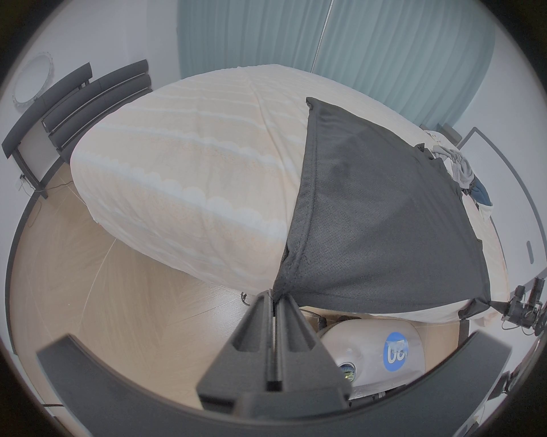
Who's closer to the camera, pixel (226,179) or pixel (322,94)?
Pixel (226,179)
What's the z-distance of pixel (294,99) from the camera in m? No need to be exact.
Approx. 0.30m
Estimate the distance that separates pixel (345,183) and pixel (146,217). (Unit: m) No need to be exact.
Approx. 0.22m
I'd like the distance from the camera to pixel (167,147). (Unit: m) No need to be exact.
Approx. 0.15m
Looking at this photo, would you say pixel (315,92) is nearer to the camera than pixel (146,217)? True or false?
False
